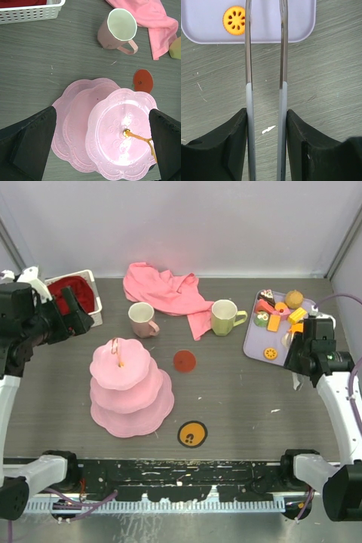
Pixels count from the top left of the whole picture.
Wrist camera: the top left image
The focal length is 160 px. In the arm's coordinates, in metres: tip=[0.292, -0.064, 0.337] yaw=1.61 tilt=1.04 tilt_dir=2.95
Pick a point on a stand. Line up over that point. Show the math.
Stand: pixel (118, 132)
Going straight down, the gripper lands at: (67, 111)
Error right in the image ≈ 0.073 m
Error up in the image ≈ -0.035 m
Image right, in the arm's axes = (cos(yaw), sin(yaw)) = (cos(1.61), sin(1.61)) = (-0.039, 0.999)
Image up, in the arm's axes = (-sin(yaw), cos(yaw)) = (-0.999, -0.039)
Move = error right · image right + error up · image up = 0.073 · (-0.039, 0.999) + (-0.035) · (-0.999, -0.039) = (0.032, 0.074) m
Goal = tip + move = (0.292, -0.064) + (0.032, 0.074) = (0.324, 0.010) m
Distance to move = √(0.032² + 0.074²) = 0.081 m
Lined up to begin with (within 0.02 m)? 0.081 ≥ 0.02, so no
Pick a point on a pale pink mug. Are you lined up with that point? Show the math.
Pale pink mug: pixel (119, 28)
Going straight down, the gripper lands at: (67, 111)
Error right in the image ≈ 0.139 m
Error up in the image ≈ 0.228 m
Image right, in the arm's axes = (cos(yaw), sin(yaw)) = (cos(1.61), sin(1.61)) = (-0.039, 0.999)
Image up, in the arm's axes = (-sin(yaw), cos(yaw)) = (-0.999, -0.039)
Move = error right · image right + error up · image up = 0.139 · (-0.039, 0.999) + 0.228 · (-0.999, -0.039) = (-0.233, 0.130) m
Goal = tip + move = (0.292, -0.064) + (-0.233, 0.130) = (0.059, 0.066) m
Distance to move = √((-0.233)² + 0.130²) = 0.267 m
Lined up (within 0.02 m)? 0.267 ≥ 0.02, so no
